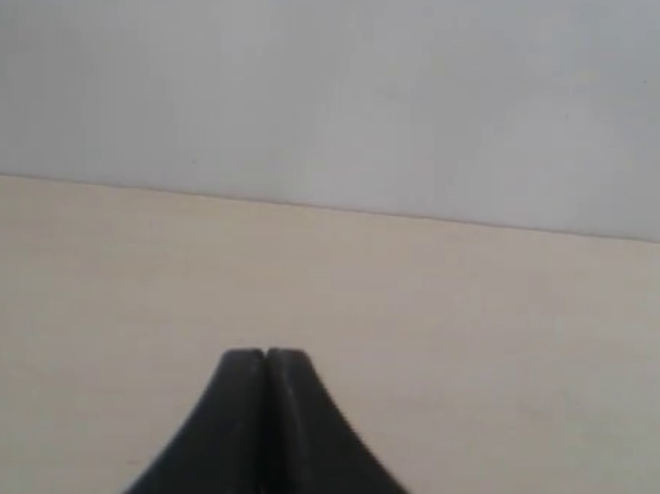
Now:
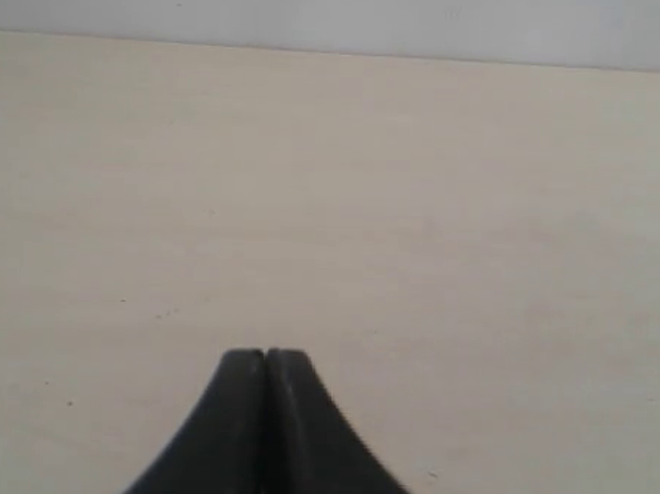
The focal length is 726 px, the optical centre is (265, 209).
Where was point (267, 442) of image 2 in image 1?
on the gripper
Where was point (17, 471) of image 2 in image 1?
out of view
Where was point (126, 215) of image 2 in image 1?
[133, 371]
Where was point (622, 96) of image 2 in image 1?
[603, 264]
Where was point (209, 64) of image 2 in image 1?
[218, 217]
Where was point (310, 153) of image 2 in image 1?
[307, 312]
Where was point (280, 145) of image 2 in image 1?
[280, 303]
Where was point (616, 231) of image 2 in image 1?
[595, 405]
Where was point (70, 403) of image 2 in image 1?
out of view
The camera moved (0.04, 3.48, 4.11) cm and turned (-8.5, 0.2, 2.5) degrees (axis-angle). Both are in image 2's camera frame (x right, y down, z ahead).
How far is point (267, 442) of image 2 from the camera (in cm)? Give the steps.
Same point in image 1: it moves with the camera, so can't triangulate
Estimated depth ≈ 10.2 cm
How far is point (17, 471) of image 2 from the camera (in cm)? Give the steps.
Same point in image 1: out of view, so can't triangulate
Estimated depth ≈ 29.9 cm
